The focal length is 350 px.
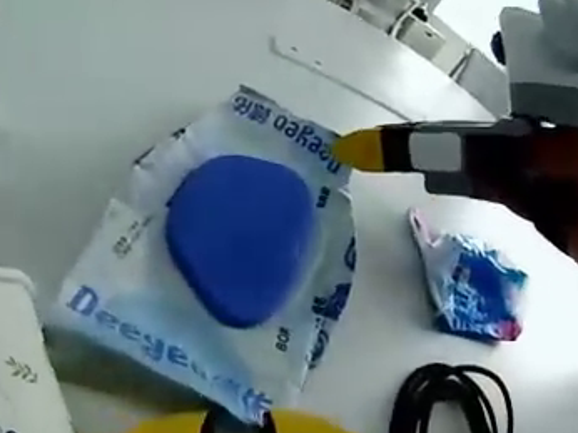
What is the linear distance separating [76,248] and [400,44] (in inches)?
39.22

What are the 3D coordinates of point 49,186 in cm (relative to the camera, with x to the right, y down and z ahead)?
(-11.6, -1.8, 14.4)

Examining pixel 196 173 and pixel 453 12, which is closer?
pixel 196 173

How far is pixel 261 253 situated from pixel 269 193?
0.127 ft

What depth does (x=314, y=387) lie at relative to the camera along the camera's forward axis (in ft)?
0.496

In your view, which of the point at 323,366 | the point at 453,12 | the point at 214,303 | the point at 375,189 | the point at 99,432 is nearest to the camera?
the point at 99,432

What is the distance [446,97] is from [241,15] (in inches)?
20.48

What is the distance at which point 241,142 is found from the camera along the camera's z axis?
0.695 ft

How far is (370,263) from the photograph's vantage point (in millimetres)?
224

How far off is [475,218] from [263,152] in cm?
28.4

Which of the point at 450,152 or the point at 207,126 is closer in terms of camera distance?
the point at 450,152

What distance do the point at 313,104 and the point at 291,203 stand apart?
17.0 cm

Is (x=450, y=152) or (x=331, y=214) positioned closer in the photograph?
(x=450, y=152)

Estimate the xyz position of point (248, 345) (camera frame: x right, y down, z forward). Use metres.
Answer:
(-0.016, 0.054, 0.140)

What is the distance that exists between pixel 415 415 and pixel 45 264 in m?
0.194

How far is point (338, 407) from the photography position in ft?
0.492

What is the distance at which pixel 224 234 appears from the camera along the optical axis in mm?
160

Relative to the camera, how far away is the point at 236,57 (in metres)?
0.320

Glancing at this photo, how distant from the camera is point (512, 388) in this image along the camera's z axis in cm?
23.1

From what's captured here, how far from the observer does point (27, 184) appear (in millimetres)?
138

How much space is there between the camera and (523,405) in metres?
0.229

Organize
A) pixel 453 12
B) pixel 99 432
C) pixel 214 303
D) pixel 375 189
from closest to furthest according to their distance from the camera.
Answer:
pixel 99 432 < pixel 214 303 < pixel 375 189 < pixel 453 12

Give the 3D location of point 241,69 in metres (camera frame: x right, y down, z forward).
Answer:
(-0.040, -0.137, 0.307)
